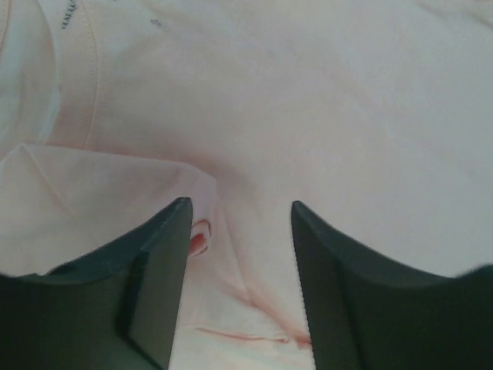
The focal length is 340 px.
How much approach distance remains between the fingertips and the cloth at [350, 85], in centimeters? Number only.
9.7
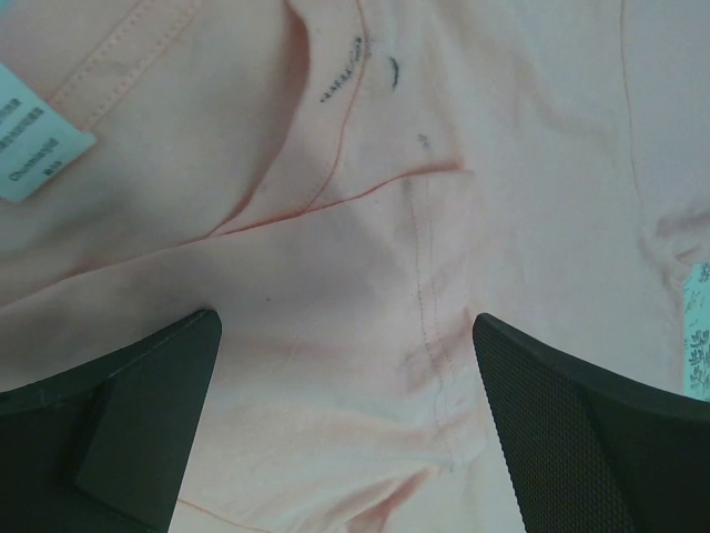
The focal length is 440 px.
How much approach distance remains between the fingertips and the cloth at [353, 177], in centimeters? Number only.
4.3
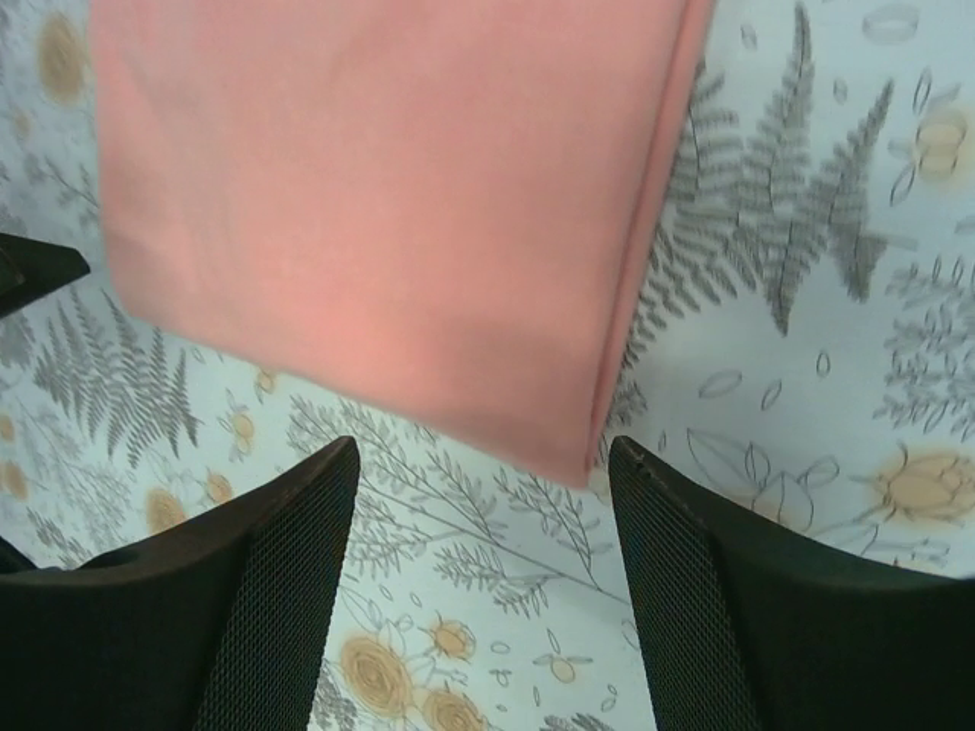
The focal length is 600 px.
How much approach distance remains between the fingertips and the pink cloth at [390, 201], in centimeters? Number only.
7.5
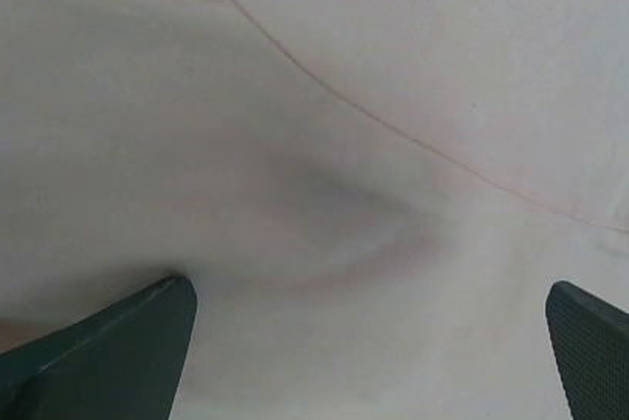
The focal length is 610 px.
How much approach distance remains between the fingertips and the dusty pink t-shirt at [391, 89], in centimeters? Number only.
4.8
